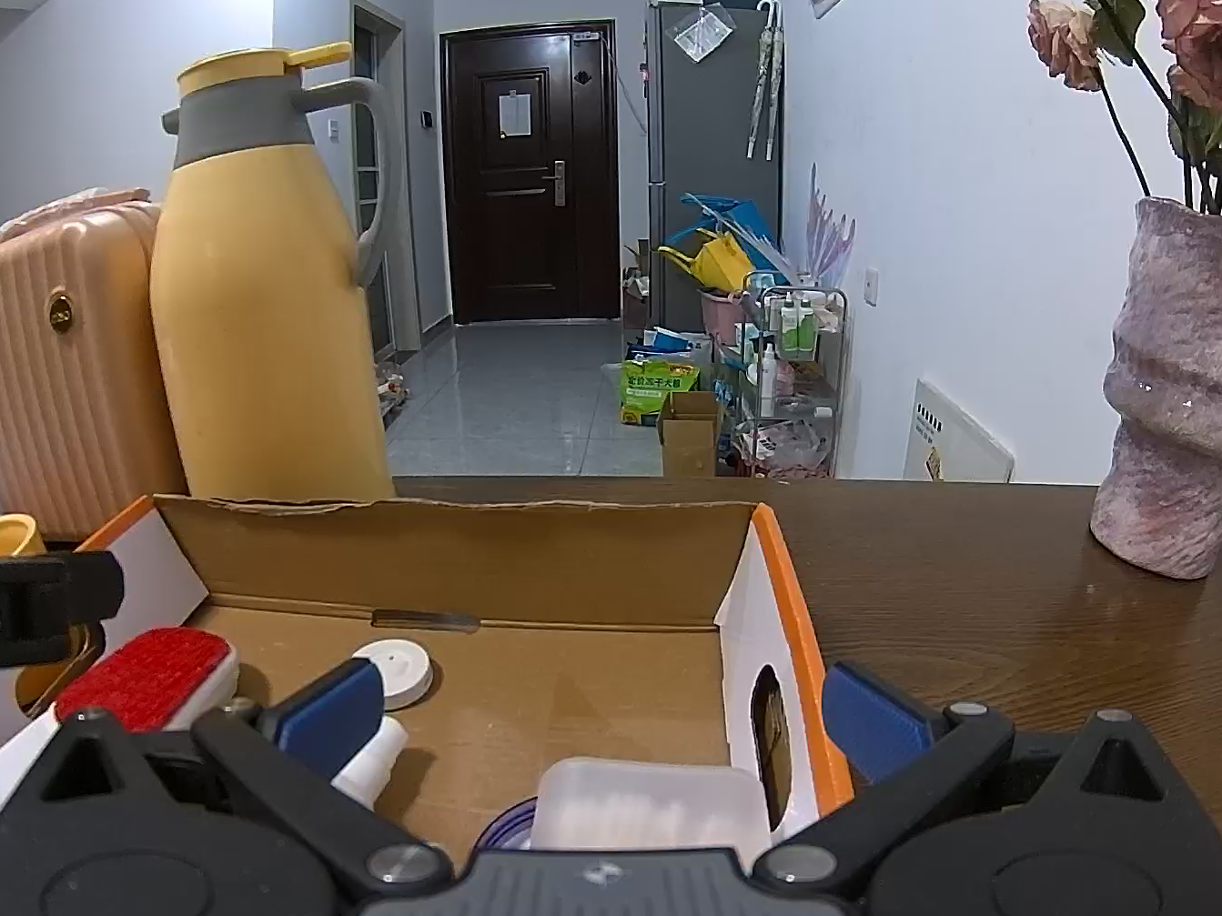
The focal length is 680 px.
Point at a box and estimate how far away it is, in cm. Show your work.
Pixel: (691, 417)
Opposite edges: (659, 433), (719, 433)
Span in the image = 719 - 659 = 60 px
Physical span ≈ 18.1 cm
Depth = focal length · physical span / span in the image = 680 · 18.1 / 60 = 205.1 cm
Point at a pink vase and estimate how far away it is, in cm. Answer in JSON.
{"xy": [1166, 511], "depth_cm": 32.9}
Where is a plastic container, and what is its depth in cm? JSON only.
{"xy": [590, 803], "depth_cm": 16.3}
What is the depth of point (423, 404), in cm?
315.9
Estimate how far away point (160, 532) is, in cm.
31.6
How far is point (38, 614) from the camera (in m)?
0.11
